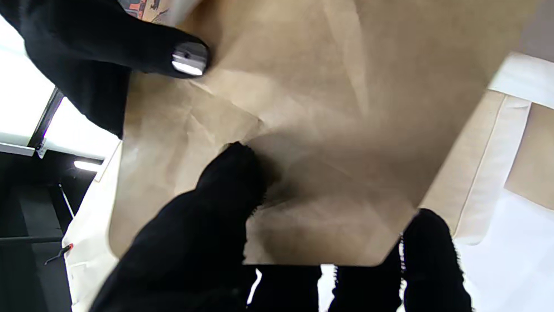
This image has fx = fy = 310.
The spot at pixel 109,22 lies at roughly 13.4 cm from the camera.
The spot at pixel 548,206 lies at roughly 35.2 cm from the camera.
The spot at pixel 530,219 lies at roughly 35.6 cm from the camera.
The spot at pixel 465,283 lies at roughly 36.5 cm from the camera.
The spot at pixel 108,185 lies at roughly 101.5 cm from the camera.
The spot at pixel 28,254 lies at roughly 217.3 cm from the camera.
